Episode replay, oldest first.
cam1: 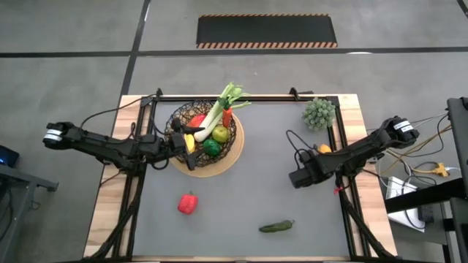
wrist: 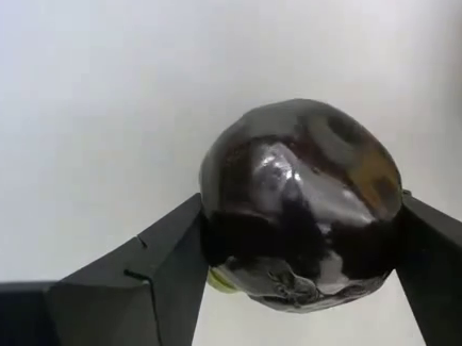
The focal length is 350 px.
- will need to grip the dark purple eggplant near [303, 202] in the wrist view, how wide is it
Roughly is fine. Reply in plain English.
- For the dark purple eggplant near [303, 202] in the wrist view, the width is 0.05 meters.
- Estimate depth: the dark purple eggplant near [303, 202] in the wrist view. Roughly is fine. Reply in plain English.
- Seen from the camera, the dark purple eggplant near [303, 202] in the wrist view lies at a depth of 0.08 meters.
